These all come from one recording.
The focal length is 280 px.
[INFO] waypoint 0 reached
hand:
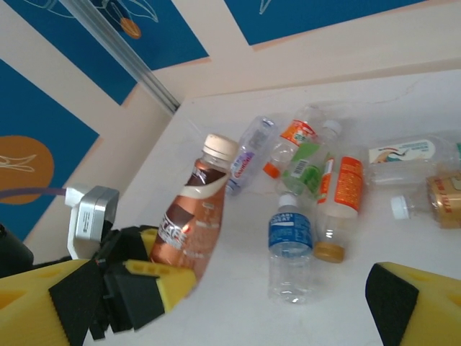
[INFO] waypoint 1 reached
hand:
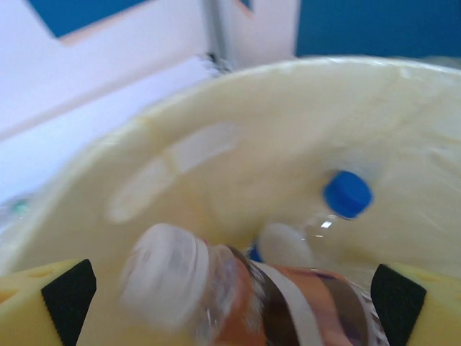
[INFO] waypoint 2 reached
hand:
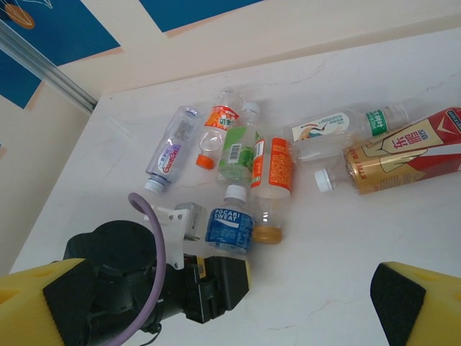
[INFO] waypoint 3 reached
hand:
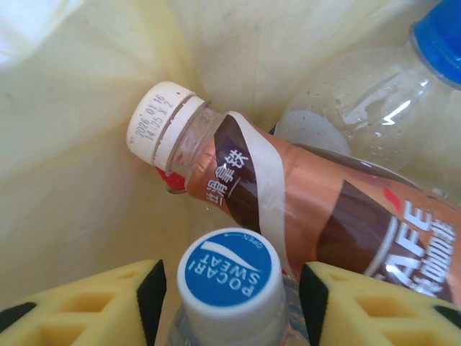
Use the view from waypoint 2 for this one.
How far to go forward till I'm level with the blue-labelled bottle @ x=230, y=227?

around 24.3 cm

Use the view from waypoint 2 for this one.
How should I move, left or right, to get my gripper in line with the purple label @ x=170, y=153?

left

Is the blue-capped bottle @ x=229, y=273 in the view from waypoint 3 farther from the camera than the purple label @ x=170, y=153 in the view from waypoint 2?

no

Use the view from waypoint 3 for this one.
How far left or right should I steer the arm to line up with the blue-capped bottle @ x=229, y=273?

left 0.1 cm

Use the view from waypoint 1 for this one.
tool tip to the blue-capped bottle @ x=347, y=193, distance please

around 12.4 cm

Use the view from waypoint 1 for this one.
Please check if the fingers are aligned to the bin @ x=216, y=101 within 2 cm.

no

